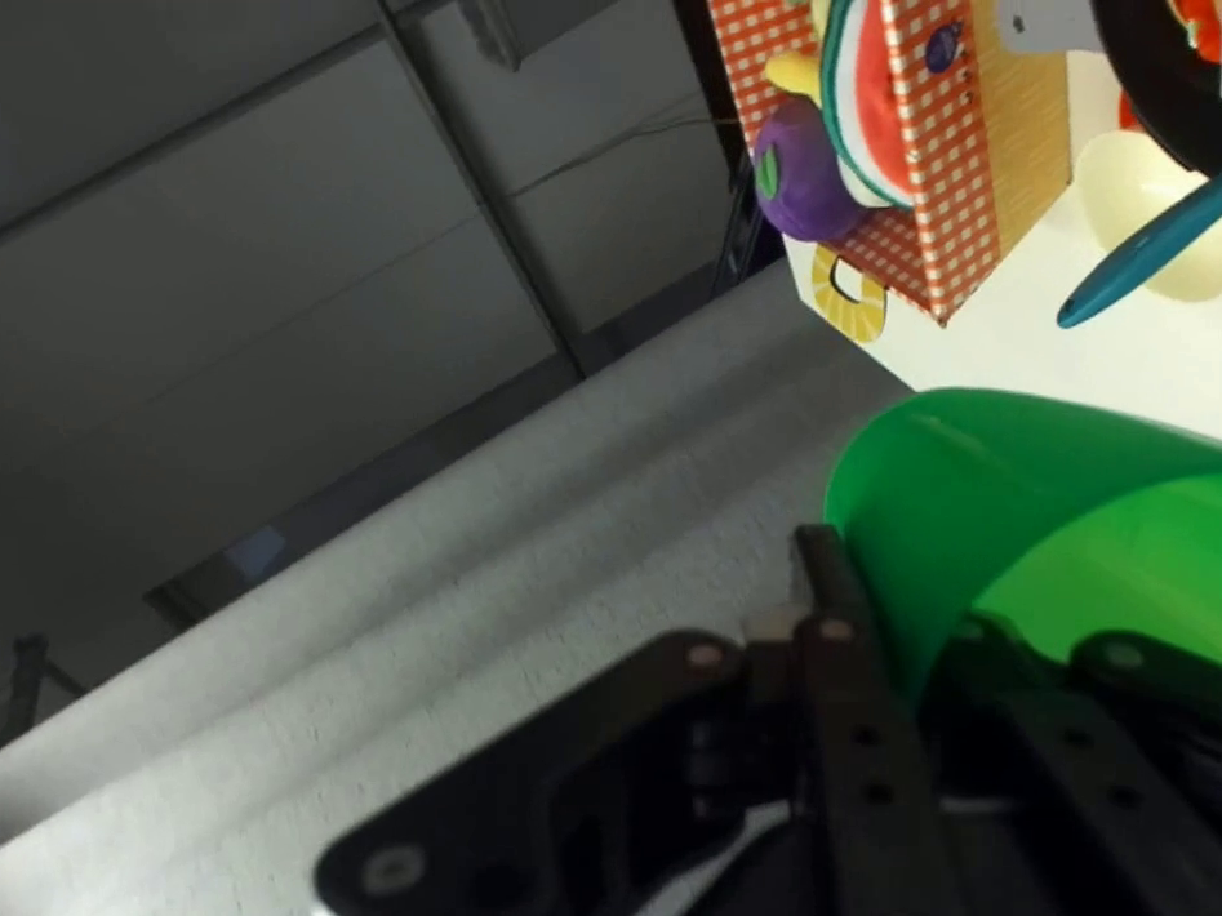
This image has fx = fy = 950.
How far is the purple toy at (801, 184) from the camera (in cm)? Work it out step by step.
Physical size: about 8.0 cm
Edge pixels: (766, 119), (835, 246)
Size in pixels = sqrt((835 - 766)^2 + (246 - 119)^2) = 145 px
Distance from the camera = focal length * physical size / size in pixels = 950 * 8.0 / 145 = 52.4 cm
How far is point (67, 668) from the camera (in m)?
2.860
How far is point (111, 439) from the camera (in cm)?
259.7
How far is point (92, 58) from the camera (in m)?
2.199
